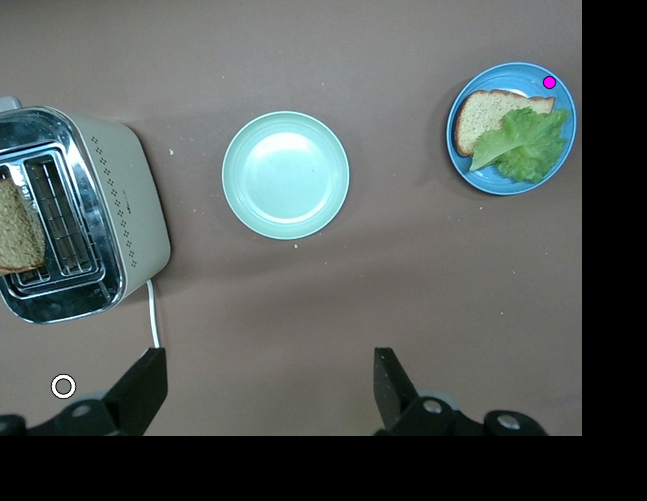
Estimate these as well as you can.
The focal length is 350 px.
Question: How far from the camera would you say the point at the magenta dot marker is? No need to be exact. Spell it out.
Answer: five hundred thirty-seven millimetres

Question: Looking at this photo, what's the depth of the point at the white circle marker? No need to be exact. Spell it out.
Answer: six hundred thirty-five millimetres

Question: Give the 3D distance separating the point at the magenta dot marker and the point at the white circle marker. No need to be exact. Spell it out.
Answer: nine hundred sixty-seven millimetres

